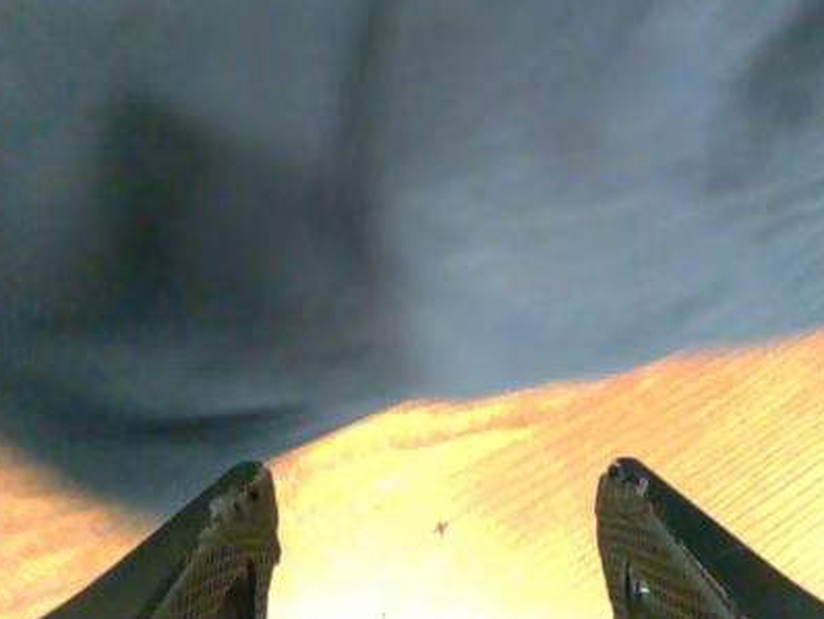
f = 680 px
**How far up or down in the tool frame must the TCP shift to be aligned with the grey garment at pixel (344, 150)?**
Move 0.8 in down.

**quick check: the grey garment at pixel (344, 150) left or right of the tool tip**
Left, as far as I can tell.

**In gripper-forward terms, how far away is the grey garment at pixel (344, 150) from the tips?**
9.2 in from the fingertips.

